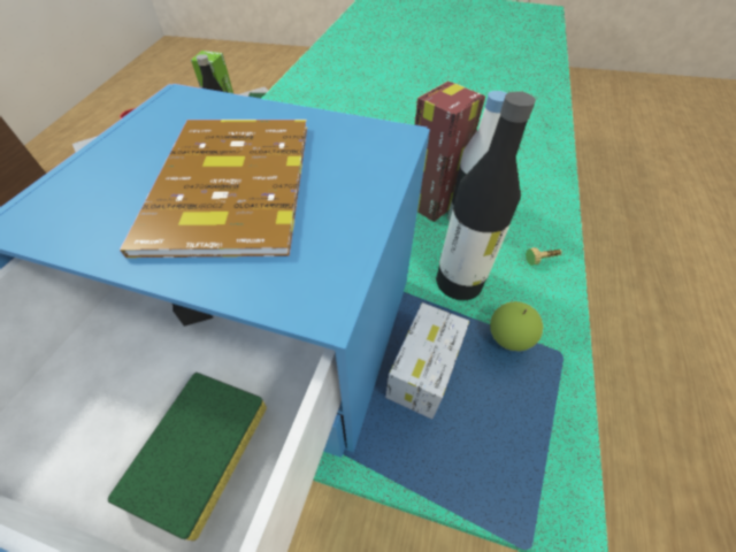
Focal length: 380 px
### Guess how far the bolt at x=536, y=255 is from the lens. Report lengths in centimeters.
61.2

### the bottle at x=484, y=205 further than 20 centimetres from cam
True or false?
True.

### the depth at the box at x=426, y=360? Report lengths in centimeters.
44.1

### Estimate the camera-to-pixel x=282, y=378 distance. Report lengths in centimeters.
35.9

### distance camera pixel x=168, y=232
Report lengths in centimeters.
28.8

